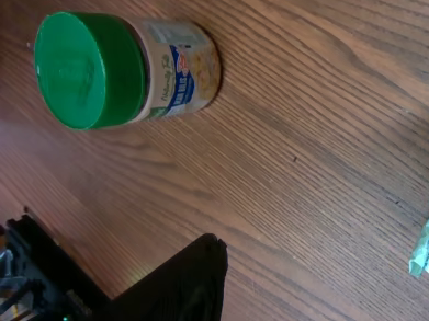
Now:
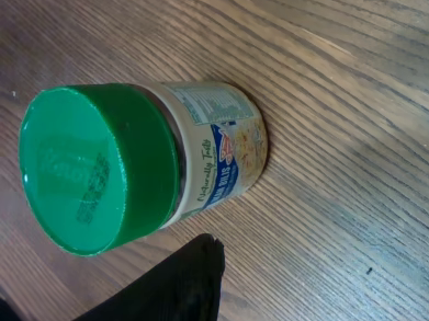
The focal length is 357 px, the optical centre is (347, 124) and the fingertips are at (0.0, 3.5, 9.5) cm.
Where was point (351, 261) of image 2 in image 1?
[283, 153]
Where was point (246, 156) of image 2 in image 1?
[200, 72]
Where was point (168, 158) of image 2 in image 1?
[135, 63]
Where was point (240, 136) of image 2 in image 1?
[195, 57]
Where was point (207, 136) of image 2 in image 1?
[166, 52]
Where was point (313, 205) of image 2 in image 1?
[255, 113]
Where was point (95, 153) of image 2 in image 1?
[85, 56]
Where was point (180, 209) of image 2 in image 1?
[148, 104]
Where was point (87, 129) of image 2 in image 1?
[78, 41]
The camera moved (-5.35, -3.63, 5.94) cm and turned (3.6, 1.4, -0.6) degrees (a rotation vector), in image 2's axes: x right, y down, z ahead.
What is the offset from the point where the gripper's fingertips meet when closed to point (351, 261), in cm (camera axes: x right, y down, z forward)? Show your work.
In image 1: (283, 153)
Lens distortion: small
With the camera's turn undone = (283, 153) rotated by (-3.6, -1.4, 0.6) degrees = (273, 175)
Shift in y = 175 − 261 = -86 px
Pixels from centre = 175 − 124 = 51 px
Depth = (focal length × move down − pixels from centre × move ahead) ÷ shift = (357 × (-3.63) − 51 × 5.94) ÷ (-86) = (-1295.91 − 302.94) ÷ (-86) = -1598.85 ÷ (-86) = 18.6 cm
Right of the camera = (x − centre x) × depth ÷ focal length = (351 − 347) × 18.6 ÷ 357 = 0.2 cm
Down from the camera = (y − centre y) × depth ÷ focal length = (261 − 124) × 18.6 ÷ 357 = 7.1 cm
From the fingertips = (right, down, depth) − fingertips = (0.2, 7.1, 18.6) − (0.0, 3.5, 9.5) = (0.2, 3.6, 9.1) cm
Between the fingers? no
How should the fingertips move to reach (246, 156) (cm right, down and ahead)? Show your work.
In image 1: (200, 72)
Lens distortion: small
With the camera's turn undone = (200, 72) rotated by (-3.6, -1.4, 0.6) degrees = (191, 93)
Shift in y = 93 − 156 = -63 px
Pixels from centre = 93 − 124 = -31 px
Depth = (focal length × move down − pixels from centre × move ahead) ÷ shift = (357 × (-3.63) − (-31) × 5.94) ÷ (-63) = (-1295.91 − (-184.14)) ÷ (-63) = -1111.77 ÷ (-63) = 17.6 cm
Right of the camera = (x − centre x) × depth ÷ focal length = (246 − 347) × 17.6 ÷ 357 = -5.0 cm
Down from the camera = (y − centre y) × depth ÷ focal length = (156 − 124) × 17.6 ÷ 357 = 1.6 cm
From the fingertips = (right, down, depth) − fingertips = (-5.0, 1.6, 17.6) − (0.0, 3.5, 9.5) = (-5.0, -1.9, 8.1) cm
Between the fingers? no
